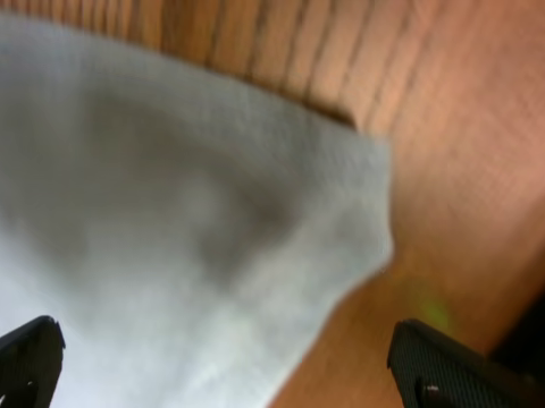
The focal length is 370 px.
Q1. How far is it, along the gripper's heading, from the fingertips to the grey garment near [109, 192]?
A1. 3.5 centimeters.

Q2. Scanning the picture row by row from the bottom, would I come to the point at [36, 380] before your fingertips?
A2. Yes.

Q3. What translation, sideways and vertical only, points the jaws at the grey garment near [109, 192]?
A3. Left by 3.7 centimeters, up by 2.6 centimeters.

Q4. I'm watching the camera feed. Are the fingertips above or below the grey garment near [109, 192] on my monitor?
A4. Below.

